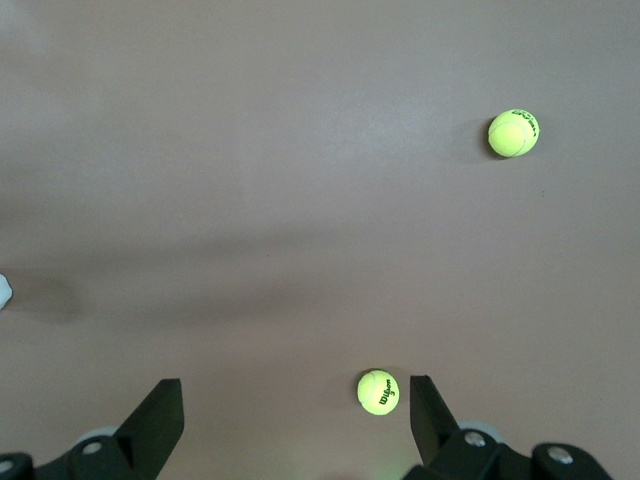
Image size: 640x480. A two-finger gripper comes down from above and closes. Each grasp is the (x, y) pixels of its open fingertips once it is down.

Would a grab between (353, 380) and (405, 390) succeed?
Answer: Yes

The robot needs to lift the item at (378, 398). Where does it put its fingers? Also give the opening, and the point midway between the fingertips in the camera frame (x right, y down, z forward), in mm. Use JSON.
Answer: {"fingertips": [[352, 395], [403, 384]], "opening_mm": 86, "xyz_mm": [92, 246, 640]}

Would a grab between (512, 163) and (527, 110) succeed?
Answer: Yes

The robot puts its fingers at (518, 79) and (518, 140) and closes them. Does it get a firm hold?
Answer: No

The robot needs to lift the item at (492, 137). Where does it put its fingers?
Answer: [[506, 104], [513, 162]]

